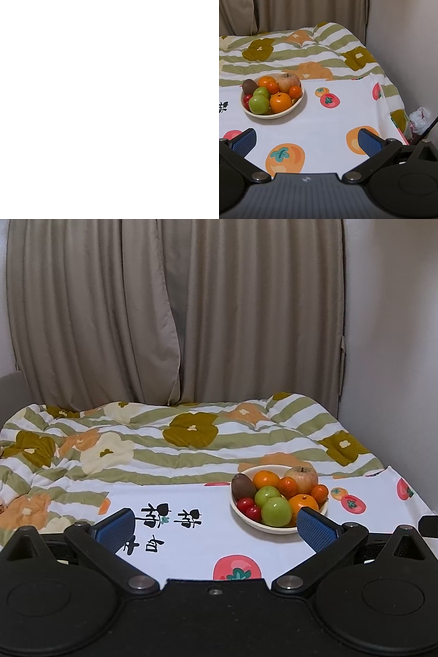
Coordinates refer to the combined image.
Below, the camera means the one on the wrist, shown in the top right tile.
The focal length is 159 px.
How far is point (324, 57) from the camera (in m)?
0.945
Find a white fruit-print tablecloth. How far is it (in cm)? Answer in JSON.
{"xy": [325, 123], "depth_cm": 41.6}
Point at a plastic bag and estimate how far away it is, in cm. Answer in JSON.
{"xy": [419, 120], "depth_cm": 68.3}
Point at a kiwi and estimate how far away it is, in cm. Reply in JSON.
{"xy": [249, 86], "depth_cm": 46.7}
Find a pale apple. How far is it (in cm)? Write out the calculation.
Pixel: (288, 82)
Endpoints: (278, 86), (298, 77)
Size in the image = sqrt((298 - 278)**2 + (86 - 77)**2) = 22 px
True size ~ 6.3 cm
Distance = focal length * true size / size in the image = 159 * 6.3 / 22 = 45.5 cm
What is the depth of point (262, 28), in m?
1.344
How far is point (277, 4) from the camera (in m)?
1.259
